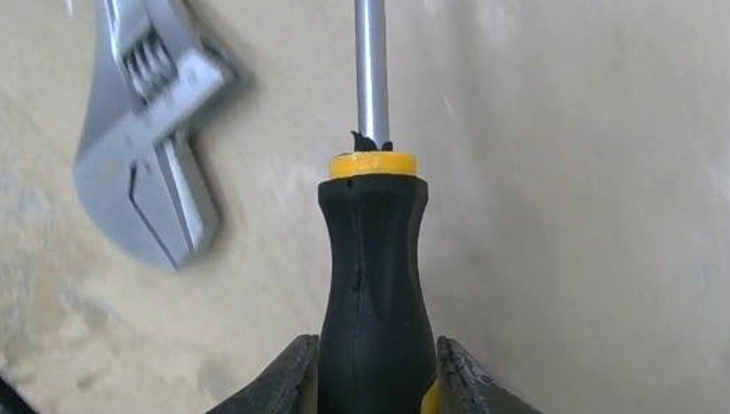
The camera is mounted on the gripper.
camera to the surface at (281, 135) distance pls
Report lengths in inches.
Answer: 7.0 in
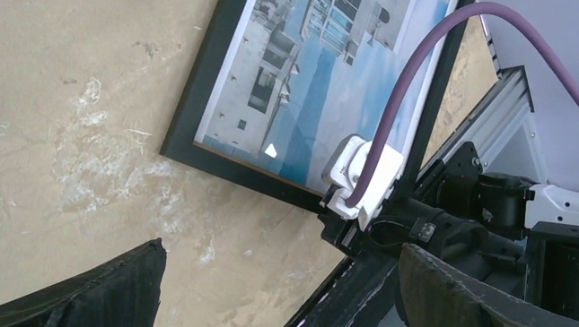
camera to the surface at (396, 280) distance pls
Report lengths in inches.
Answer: 22.1 in
